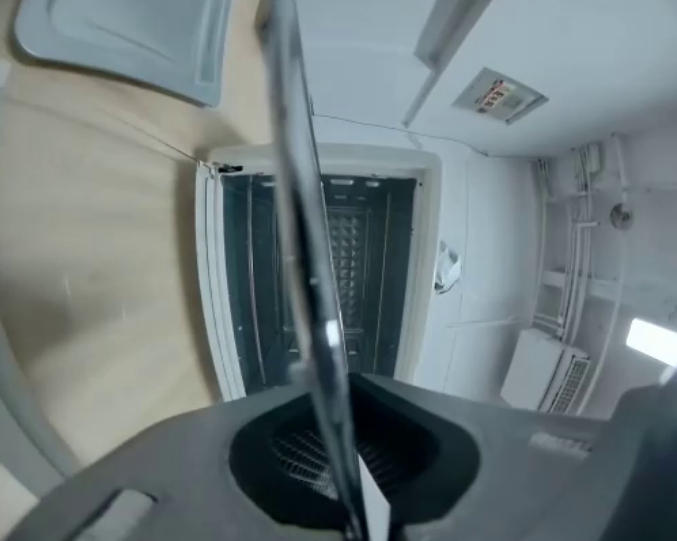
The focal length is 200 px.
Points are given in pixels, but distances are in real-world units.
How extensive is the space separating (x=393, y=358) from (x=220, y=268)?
238 millimetres

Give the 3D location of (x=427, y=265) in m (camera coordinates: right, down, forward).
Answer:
(0.095, -0.005, 0.209)

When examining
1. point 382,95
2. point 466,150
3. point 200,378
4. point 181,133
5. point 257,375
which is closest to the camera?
point 181,133

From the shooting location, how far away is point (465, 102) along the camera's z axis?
42.08 inches

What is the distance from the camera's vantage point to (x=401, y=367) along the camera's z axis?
236 millimetres

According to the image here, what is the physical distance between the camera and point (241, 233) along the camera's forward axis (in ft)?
0.86

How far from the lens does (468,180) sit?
167.0 centimetres

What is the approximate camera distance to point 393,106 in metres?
1.29

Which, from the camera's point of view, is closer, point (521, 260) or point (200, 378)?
point (200, 378)

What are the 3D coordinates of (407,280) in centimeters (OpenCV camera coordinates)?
(7.6, 1.1, 21.9)

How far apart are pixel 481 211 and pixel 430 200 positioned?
6.737 feet

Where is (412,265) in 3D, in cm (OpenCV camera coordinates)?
(8.0, -0.5, 21.4)

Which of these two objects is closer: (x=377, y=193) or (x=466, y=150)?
(x=377, y=193)

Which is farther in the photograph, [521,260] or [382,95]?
[521,260]

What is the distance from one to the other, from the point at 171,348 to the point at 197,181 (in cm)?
16.8

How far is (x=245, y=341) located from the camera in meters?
0.30

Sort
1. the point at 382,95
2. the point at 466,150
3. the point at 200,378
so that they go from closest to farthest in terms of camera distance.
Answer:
the point at 200,378
the point at 382,95
the point at 466,150

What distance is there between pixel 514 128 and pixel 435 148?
72.3 centimetres

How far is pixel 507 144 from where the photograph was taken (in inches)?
55.87

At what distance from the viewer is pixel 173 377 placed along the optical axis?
0.16m

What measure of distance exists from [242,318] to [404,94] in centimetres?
167.6

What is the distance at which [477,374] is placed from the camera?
190.4 centimetres

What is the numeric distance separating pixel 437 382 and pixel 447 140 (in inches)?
97.20
